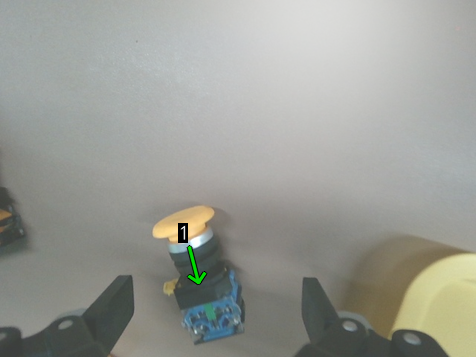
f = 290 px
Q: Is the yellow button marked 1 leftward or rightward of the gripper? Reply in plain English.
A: Pretty sure it's left.
